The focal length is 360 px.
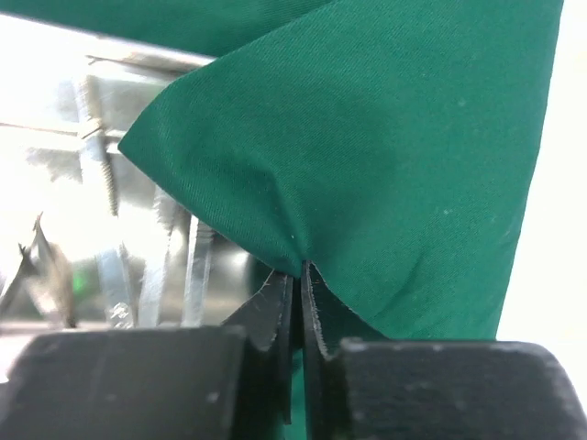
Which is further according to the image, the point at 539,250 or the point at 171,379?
the point at 539,250

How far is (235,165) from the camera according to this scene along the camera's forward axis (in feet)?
0.453

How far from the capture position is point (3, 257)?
5.77 inches

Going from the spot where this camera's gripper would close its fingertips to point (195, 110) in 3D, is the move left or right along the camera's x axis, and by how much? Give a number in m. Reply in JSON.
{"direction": "left", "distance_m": 0.037}

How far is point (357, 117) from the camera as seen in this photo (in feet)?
0.490

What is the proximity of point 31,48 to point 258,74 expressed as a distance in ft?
0.259

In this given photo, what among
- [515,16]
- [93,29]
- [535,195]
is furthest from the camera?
[535,195]

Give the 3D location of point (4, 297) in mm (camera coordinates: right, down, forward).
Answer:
(-127, 31, 153)

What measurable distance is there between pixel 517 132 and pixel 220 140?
0.146 metres

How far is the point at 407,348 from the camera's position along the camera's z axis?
33mm

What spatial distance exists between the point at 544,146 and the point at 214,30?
0.181 metres

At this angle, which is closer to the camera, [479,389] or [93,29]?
[479,389]

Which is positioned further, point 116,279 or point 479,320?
point 479,320

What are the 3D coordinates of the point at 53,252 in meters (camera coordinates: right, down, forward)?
(-0.105, 0.011, 0.151)

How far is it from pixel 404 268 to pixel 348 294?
0.033m

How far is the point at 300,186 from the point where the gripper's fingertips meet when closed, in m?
0.034

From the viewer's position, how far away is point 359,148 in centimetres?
15.5

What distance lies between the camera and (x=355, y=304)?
0.176 metres

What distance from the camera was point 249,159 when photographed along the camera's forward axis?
5.52 inches

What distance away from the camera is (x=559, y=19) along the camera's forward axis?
16.2cm

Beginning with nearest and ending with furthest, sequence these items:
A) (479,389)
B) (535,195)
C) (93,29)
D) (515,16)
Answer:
(479,389), (93,29), (515,16), (535,195)

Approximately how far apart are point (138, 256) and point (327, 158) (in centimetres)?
9.5

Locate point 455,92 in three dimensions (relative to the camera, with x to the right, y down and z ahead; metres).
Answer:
(0.069, -0.060, 0.161)

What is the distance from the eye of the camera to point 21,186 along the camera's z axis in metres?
0.139

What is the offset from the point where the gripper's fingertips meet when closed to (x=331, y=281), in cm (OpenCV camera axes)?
(1.5, 0.8, 1.7)

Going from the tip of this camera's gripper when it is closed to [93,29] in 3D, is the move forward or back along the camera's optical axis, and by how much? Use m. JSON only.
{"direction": "back", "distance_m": 0.023}

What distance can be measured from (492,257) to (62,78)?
0.728 ft
